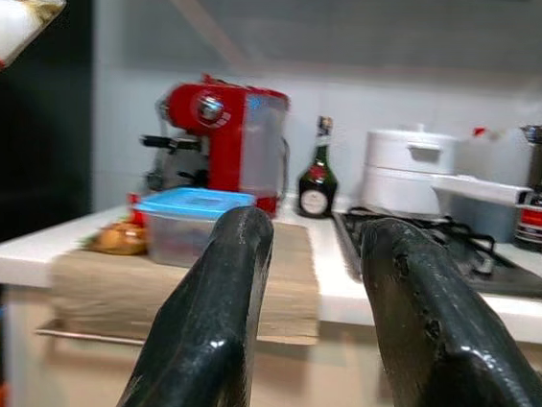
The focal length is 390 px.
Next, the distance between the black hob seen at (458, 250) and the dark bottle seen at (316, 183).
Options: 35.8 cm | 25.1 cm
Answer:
35.8 cm
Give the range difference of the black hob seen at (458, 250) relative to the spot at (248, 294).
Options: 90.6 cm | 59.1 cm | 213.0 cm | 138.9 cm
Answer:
59.1 cm
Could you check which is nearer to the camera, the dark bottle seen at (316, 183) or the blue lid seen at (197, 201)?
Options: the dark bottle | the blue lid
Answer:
the blue lid
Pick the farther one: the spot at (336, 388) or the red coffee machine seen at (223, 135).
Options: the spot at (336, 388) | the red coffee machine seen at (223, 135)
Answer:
the red coffee machine seen at (223, 135)
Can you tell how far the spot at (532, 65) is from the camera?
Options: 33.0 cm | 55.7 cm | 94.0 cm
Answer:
94.0 cm
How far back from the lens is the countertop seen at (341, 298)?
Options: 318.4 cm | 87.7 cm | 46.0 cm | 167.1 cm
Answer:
46.0 cm
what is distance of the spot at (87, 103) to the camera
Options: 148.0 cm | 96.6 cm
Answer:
96.6 cm
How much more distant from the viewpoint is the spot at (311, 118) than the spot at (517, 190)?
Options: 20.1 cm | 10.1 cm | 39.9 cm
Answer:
39.9 cm
